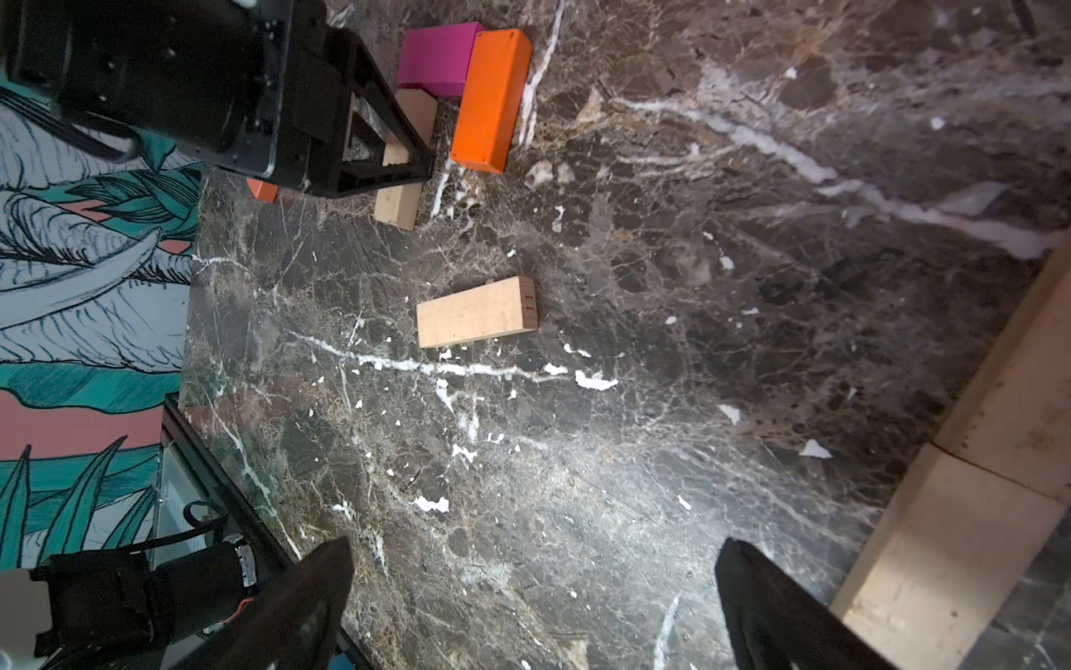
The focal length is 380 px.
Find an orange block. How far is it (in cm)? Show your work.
Position in the image: (500, 61)
Endpoints: (463, 92), (519, 105)
Size in the image = sqrt((519 - 463)^2 + (105 - 92)^2) = 57 px
Actual size: about 3.1 cm
Distance = focal length * actual size / size in the image = 380 * 3.1 / 57 = 20.7 cm
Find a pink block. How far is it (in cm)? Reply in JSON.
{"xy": [437, 49], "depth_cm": 21.4}
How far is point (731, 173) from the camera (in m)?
0.146
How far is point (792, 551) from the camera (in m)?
0.136
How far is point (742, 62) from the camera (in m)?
0.144
